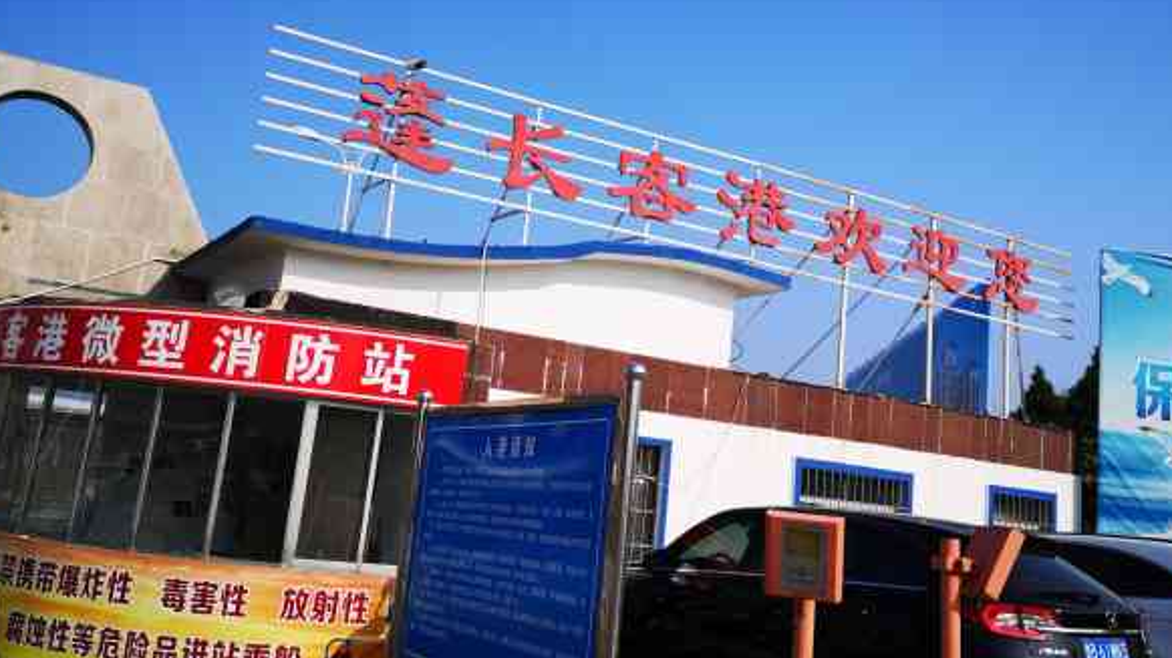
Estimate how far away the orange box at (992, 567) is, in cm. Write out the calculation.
Edges: (1005, 525), (979, 599)
Real span ≈ 26.6 cm
Span in the image = √((1005 - 979)² + (599 - 525)²) = 78 px
Focal length ≈ 1100 px
Depth = focal length · real span / span in the image = 1100 · 26.6 / 78 = 375.1 cm
